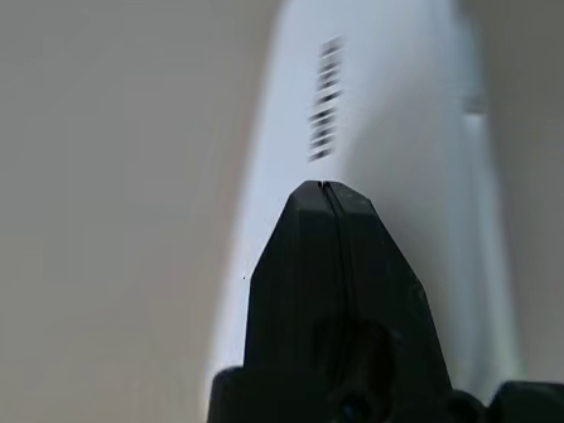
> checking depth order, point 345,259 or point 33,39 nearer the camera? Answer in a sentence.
For point 345,259 versus point 33,39, closer to the camera is point 345,259.
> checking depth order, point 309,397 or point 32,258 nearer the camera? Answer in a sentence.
For point 309,397 versus point 32,258, closer to the camera is point 309,397.
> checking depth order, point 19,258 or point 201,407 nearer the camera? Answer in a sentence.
For point 19,258 versus point 201,407, closer to the camera is point 201,407.
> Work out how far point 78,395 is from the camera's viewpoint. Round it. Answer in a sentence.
From where the picture was taken, point 78,395 is about 7 in away.
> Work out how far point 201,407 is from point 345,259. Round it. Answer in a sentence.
From point 201,407 to point 345,259 it is 4 in.
